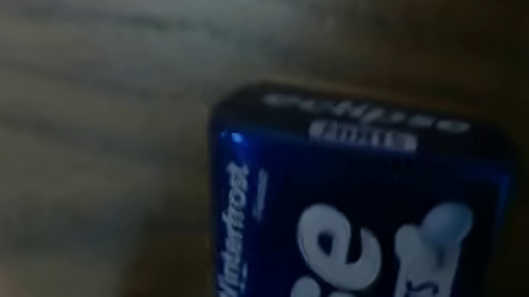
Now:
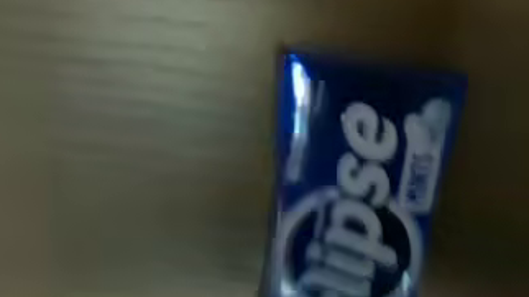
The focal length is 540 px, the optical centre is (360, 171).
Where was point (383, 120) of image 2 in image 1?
moved
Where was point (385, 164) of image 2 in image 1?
moved
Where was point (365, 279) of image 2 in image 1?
moved
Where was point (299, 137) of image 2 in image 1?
moved
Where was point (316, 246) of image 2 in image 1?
moved
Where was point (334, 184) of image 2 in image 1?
moved
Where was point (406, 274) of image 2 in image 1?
moved
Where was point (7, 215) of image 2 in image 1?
out of view
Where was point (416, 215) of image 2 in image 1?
moved
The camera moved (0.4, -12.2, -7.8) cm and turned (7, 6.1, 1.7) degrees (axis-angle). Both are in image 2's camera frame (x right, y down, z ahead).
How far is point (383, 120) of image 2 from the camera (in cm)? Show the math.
Match in image 1: it moved, so can't triangulate
Depth by eye ≈ 10.2 cm
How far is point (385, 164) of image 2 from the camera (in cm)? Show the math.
Match in image 1: it moved, so can't triangulate
Depth by eye ≈ 10.3 cm
